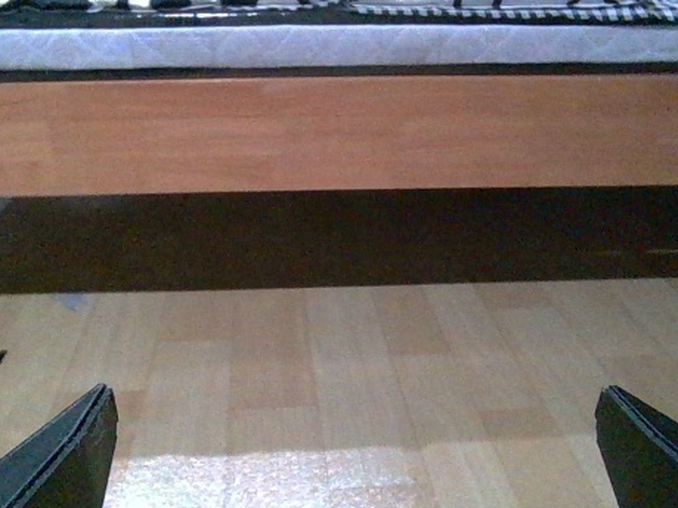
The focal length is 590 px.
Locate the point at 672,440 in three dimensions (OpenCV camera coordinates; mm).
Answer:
(48, 27, 86)

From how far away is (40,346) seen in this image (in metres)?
0.957

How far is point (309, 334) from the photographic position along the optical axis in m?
1.024

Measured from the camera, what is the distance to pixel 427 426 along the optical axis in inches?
33.94

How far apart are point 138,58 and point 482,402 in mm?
722

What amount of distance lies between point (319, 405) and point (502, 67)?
57.9 centimetres

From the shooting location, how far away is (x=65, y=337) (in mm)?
974

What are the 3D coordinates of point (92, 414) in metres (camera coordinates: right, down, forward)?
(-0.038, 0.025, 0.088)

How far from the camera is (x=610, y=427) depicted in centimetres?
9.9

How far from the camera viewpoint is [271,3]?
91.0 centimetres

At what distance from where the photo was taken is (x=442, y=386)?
938 millimetres

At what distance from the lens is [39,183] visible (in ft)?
2.832

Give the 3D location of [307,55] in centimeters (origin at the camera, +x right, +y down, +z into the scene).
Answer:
(-4.6, -28.7, 85.8)

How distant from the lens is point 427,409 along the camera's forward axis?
2.930 feet

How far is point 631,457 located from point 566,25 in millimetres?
924

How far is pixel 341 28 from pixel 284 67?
0.321 feet
